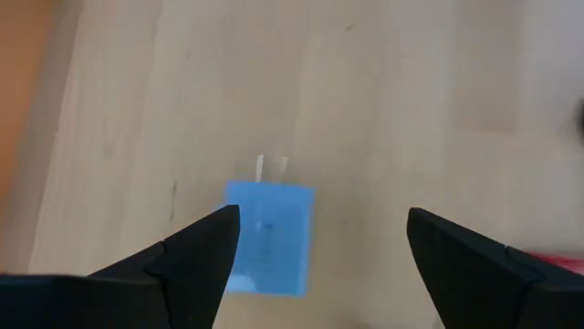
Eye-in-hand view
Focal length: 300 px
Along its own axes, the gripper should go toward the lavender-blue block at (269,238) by 2.2 centimeters left and 2.7 centimeters down.
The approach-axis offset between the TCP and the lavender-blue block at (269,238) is 2.7 centimeters.
